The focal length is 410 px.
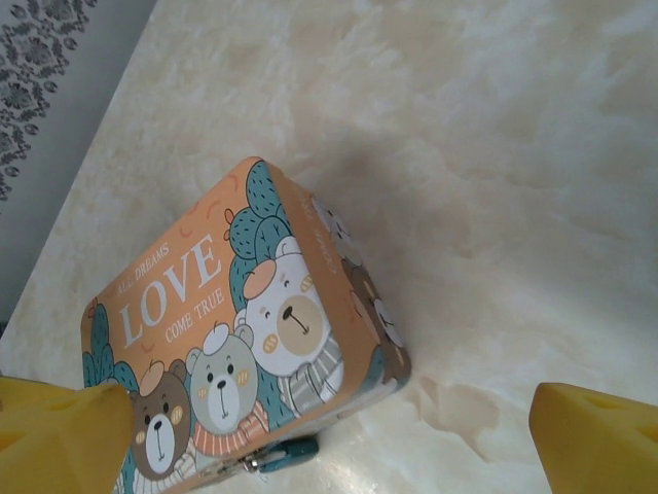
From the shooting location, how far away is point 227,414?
0.176 meters

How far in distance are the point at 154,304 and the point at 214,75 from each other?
25.0 centimetres

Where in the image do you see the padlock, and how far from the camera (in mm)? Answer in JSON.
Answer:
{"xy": [289, 453], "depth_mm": 212}

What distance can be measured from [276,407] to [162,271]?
110 mm

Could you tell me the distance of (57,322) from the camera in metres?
0.438

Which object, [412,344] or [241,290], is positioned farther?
[412,344]

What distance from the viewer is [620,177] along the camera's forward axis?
0.583 ft

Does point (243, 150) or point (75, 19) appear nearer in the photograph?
point (243, 150)

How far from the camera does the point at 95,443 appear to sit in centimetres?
8.0

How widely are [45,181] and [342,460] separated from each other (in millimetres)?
549

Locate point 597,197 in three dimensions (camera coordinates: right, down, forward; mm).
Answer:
(122, -25, 181)

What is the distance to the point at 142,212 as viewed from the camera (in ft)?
1.291

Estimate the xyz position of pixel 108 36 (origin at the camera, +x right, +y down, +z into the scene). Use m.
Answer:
(-0.293, -0.285, 0.532)

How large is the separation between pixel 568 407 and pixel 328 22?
1.023 feet

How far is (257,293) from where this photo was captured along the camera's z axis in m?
0.183

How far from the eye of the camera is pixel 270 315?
176mm

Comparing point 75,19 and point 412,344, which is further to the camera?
point 75,19

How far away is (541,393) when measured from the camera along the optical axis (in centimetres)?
9.1
